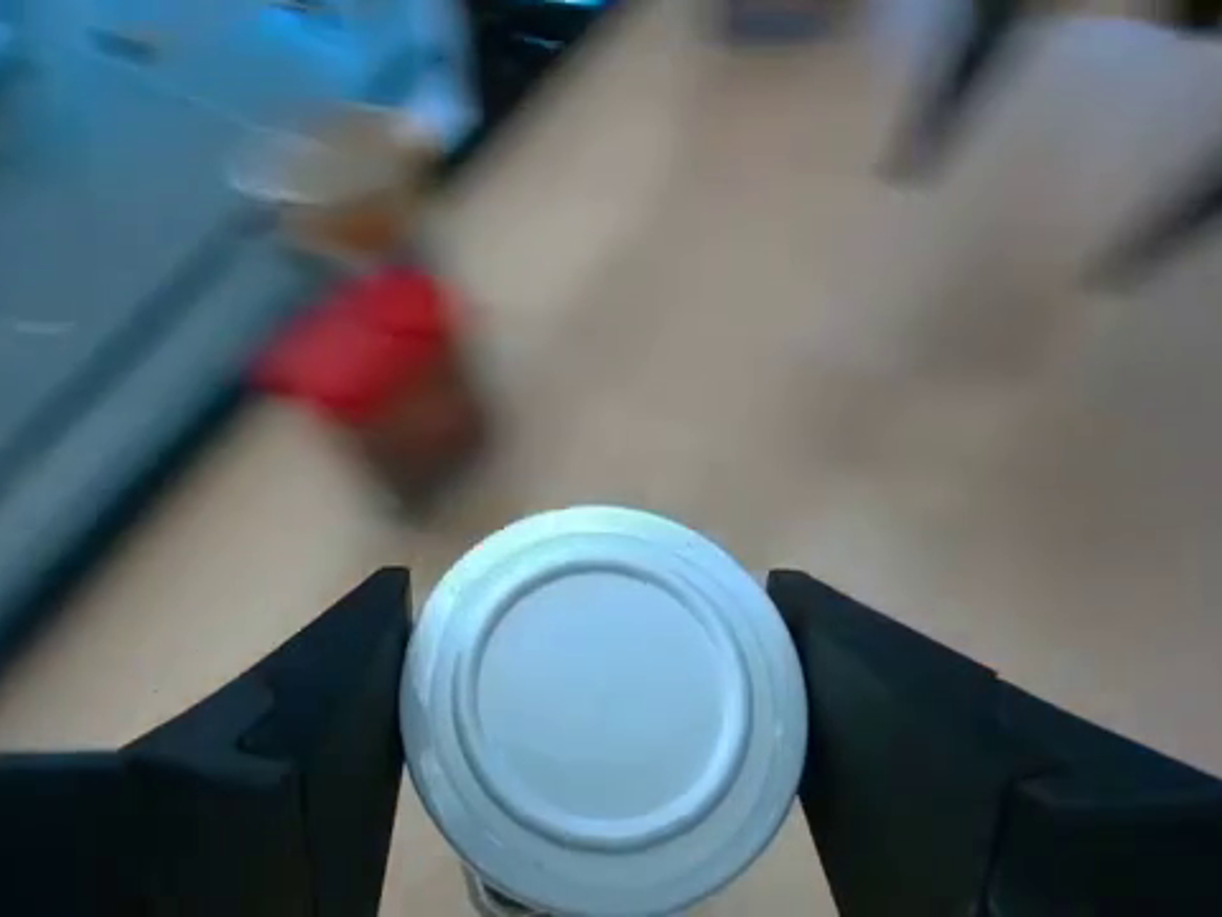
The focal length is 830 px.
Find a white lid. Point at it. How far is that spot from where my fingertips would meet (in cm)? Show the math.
Where the fingertips would meet: pixel (567, 611), depth ≈ 11.0 cm
White lid: pixel (599, 694), depth ≈ 8.8 cm
Ahead = object depth − fingertip depth = 8.8 − 11.0 = -2.2 cm
Right of the fingertips ≈ 0.1 cm
Down from the fingertips ≈ 0.5 cm
Distance = √(ahead² + right² + down²) = √((-2.2)² + 0.1² + 0.5²) = 2.3 cm
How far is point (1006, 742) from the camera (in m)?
0.063
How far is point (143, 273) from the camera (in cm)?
194.9
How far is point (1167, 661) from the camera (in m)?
0.252
